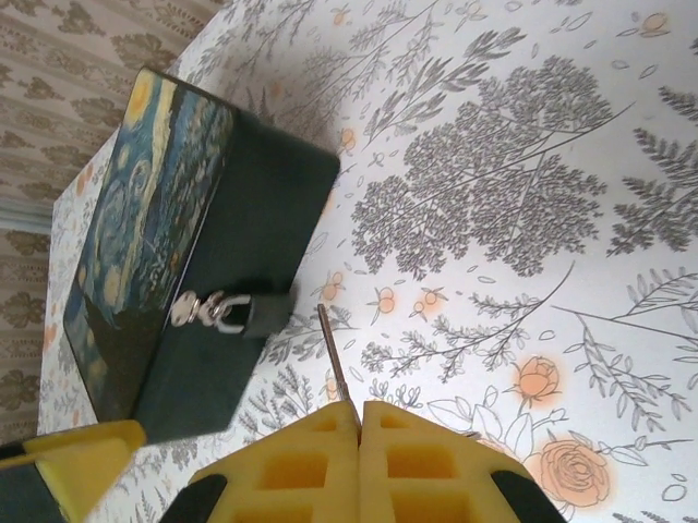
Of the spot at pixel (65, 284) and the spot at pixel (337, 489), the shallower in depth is the spot at pixel (337, 489).
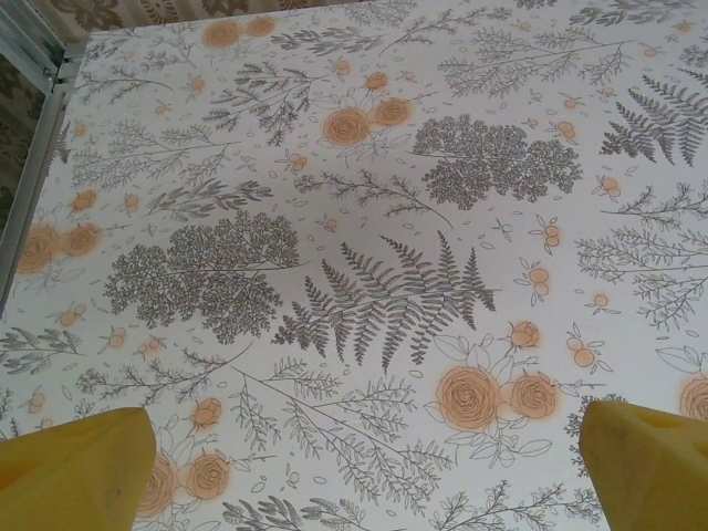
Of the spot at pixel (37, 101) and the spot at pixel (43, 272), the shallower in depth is the spot at pixel (43, 272).
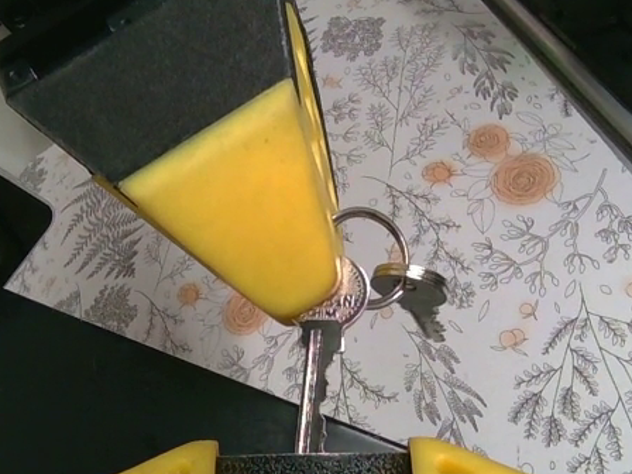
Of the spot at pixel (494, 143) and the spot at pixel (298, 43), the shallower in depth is the spot at pixel (298, 43).
